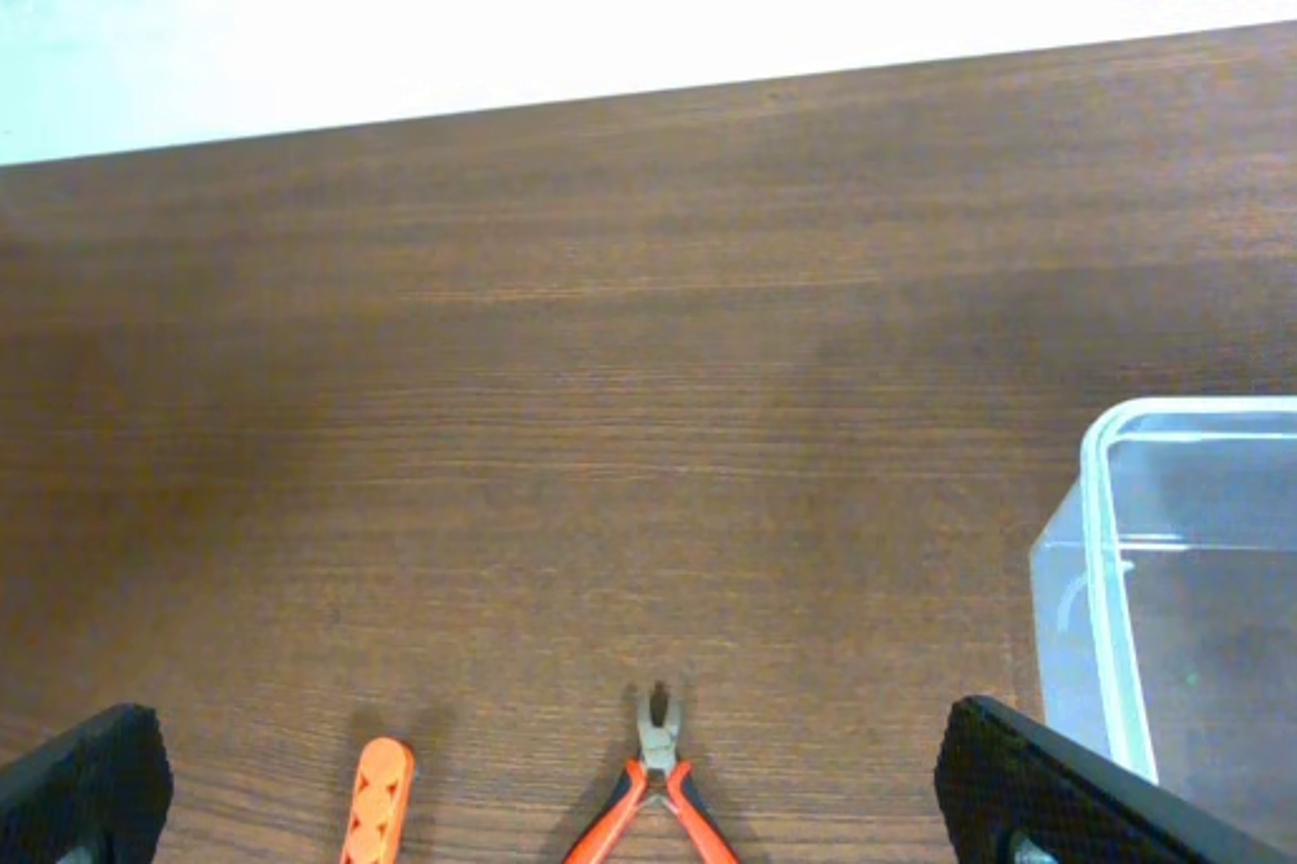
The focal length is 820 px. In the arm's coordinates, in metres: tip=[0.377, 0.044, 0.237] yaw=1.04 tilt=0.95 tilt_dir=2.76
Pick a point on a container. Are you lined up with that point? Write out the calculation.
Container: pixel (1197, 552)
Going straight down, the gripper lands at: (691, 836)
Error right in the image: about 0.203 m
Error up in the image: about 0.098 m
Image right, in the arm's axes = (cos(yaw), sin(yaw)) = (cos(1.04), sin(1.04)) = (0.506, 0.862)
Image up, in the arm's axes = (-sin(yaw), cos(yaw)) = (-0.862, 0.506)
Move = error right * image right + error up * image up = 0.203 * (0.506, 0.862) + 0.098 * (-0.862, 0.506) = (0.018, 0.225) m
New position = tip + move = (0.377, 0.044) + (0.018, 0.225) = (0.395, 0.269) m
Distance to move = sqrt(0.018^2 + 0.225^2) = 0.226 m
Lined up (within 0.02 m)? 0.226 >= 0.02, so no
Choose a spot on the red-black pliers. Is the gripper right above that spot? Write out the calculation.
Red-black pliers: pixel (588, 855)
Going straight down, the gripper lands at: (691, 836)
Error right in the image: about -0.039 m
Error up in the image: about -0.007 m
Image right, in the arm's axes = (cos(yaw), sin(yaw)) = (cos(1.04), sin(1.04)) = (0.506, 0.862)
Image up, in the arm's axes = (-sin(yaw), cos(yaw)) = (-0.862, 0.506)
Move = error right * image right + error up * image up = -0.039 * (0.506, 0.862) + (-0.007) * (-0.862, 0.506) = (-0.014, -0.037) m
New position = tip + move = (0.377, 0.044) + (-0.014, -0.037) = (0.363, 0.007) m
Distance to move = sqrt((-0.014)^2 + (-0.037)^2) = 0.040 m
Lined up (within 0.02 m)? 0.040 >= 0.02, so no
